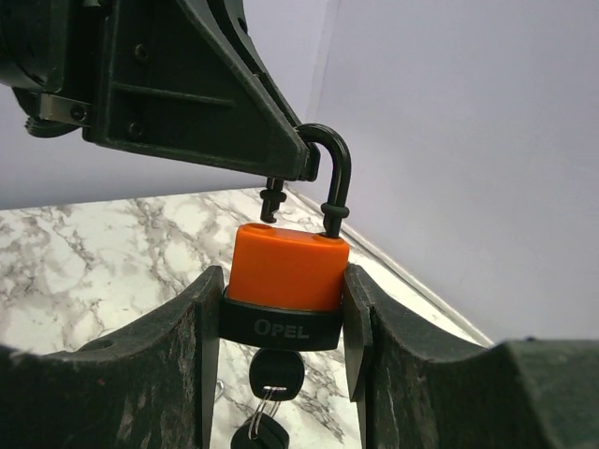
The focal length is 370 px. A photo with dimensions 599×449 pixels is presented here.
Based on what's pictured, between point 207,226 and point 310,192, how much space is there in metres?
0.317

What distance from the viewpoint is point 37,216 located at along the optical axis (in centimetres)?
57.0

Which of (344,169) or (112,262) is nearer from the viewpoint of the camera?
(344,169)

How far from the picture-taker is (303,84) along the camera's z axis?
83.6cm

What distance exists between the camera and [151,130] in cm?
14.9

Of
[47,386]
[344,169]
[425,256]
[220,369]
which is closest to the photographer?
[47,386]

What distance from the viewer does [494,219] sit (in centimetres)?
59.6

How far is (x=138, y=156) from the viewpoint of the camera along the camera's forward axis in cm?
69.0

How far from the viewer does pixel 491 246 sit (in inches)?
23.78

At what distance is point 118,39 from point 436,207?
2.040ft

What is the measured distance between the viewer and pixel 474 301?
0.638 meters

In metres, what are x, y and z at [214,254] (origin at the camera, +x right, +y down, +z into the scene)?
(-0.143, 0.047, 0.610)

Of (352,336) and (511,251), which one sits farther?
(511,251)

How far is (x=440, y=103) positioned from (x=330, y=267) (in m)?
0.601

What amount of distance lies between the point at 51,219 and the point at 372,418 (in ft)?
2.102

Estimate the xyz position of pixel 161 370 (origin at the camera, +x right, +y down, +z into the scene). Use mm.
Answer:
(-27, 28, 70)

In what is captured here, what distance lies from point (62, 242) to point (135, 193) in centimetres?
20.7

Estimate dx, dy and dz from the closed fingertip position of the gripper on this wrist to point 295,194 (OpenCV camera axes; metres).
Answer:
(-0.008, -0.098, 0.766)

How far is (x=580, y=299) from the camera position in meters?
0.520

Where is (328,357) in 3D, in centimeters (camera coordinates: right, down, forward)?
(3.5, 17.4, 48.6)

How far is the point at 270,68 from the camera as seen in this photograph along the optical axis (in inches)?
29.92

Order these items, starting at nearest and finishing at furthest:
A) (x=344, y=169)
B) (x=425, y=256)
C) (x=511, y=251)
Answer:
1. (x=344, y=169)
2. (x=511, y=251)
3. (x=425, y=256)

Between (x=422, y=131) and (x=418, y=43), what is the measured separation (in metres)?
0.154

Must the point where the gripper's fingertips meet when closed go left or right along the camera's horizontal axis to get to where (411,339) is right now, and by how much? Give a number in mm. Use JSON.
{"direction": "right", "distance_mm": 29}

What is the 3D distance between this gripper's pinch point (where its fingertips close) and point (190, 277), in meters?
0.432

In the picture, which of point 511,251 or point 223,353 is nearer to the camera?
point 223,353

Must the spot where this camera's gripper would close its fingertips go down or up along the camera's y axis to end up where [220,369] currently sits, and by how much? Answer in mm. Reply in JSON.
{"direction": "down", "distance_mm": 149}
